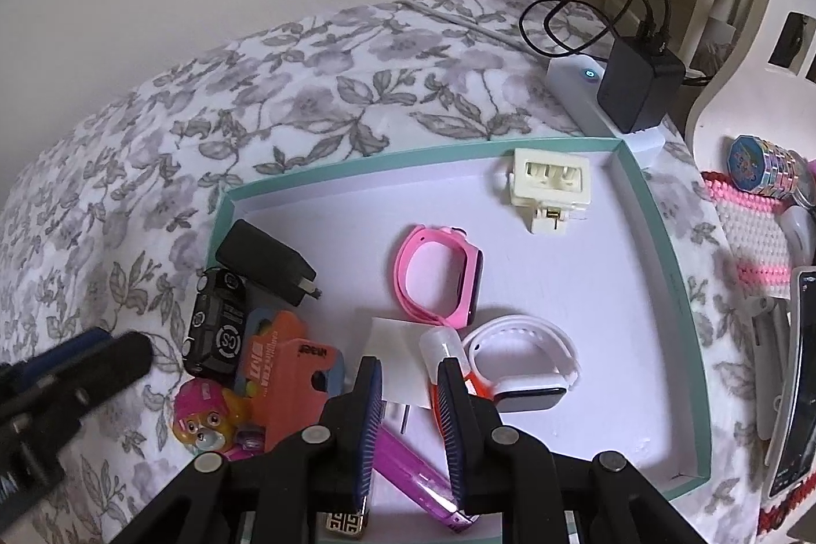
If the white card at x=399, y=364 slides right in the image, does the sideways gap between it and the black charger get smaller? -> Yes.
Which direction, right or left, would you tug the shallow box tray at x=682, y=312 to get it farther from the middle of the image? -> Right.
Would shifting the black toy car a little to the right in the picture bring it closer to the cream plastic clip there? -> Yes.
From the camera's view, a person staring at the black charger hears 'look at the boxy black plug'. Which way do they turn, right or left? -> Left.
Which side of the cream plastic clip needs a block so the white card at x=399, y=364 can't slide sideways into it, right or left, from the camera's view? -> Left.
Of two statements, 'the round pink puppy toy is left of the centre' and 'the round pink puppy toy is right of the centre', which is true, the second or the first? -> The first.
